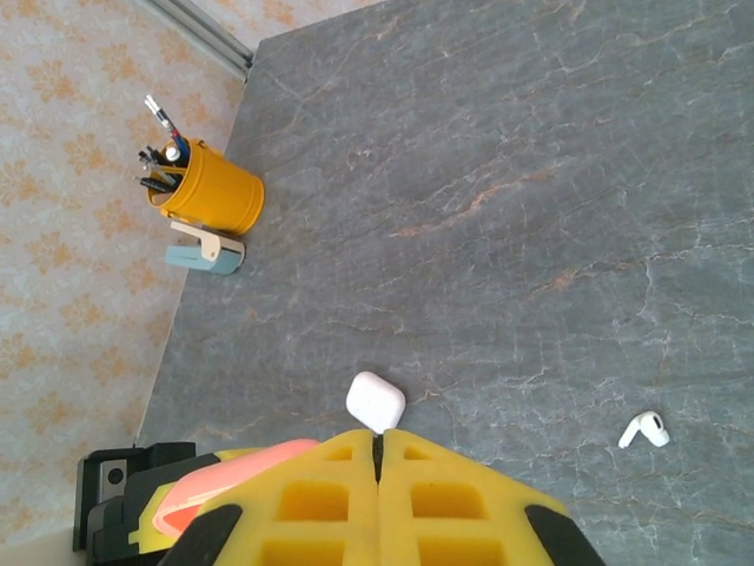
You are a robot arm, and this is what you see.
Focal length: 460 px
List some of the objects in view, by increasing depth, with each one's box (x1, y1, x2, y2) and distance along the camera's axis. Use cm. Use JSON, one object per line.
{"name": "white wireless earbud", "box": [619, 412, 669, 448], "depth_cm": 30.3}
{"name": "pen", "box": [165, 145, 188, 167], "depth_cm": 52.7}
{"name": "pen", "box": [145, 94, 190, 156], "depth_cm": 54.1}
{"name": "yellow bucket pen holder", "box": [147, 139, 264, 236], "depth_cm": 57.1}
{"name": "pen", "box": [139, 177, 174, 193], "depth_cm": 58.0}
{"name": "blue and beige stapler", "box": [165, 221, 245, 275], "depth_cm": 59.1}

